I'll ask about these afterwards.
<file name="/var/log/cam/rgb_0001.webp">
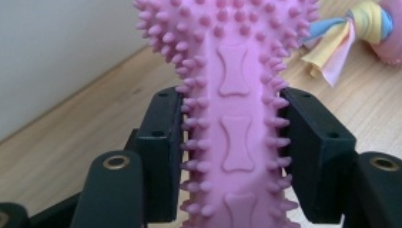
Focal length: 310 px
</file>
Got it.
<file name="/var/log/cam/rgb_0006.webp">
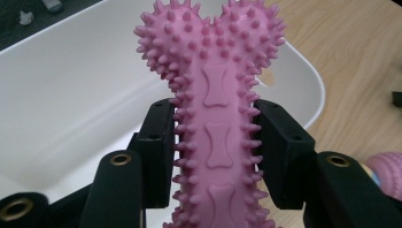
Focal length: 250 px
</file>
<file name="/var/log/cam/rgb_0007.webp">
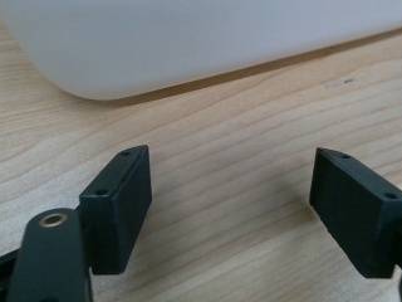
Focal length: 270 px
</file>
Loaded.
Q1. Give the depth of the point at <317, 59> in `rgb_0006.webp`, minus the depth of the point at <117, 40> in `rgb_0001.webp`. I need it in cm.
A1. 20.3 centimetres.

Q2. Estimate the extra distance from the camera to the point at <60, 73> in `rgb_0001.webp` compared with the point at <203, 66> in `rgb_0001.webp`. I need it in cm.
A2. 7.6 centimetres.

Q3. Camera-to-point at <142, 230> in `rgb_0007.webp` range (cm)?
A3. 10.3 centimetres.

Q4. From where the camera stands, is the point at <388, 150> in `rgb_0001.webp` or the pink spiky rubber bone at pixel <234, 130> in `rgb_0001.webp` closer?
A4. The pink spiky rubber bone at pixel <234, 130> in `rgb_0001.webp`.

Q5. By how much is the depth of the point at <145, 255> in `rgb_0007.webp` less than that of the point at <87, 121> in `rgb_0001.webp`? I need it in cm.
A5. 10.0 centimetres.

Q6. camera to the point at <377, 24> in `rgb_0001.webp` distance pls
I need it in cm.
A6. 19.7 centimetres.

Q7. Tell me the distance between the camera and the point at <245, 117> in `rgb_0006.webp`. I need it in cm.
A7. 8.5 centimetres.

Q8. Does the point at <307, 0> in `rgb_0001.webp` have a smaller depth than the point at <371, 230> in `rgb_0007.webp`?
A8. No.

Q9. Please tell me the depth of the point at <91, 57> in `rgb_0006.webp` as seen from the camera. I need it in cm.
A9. 23.5 centimetres.

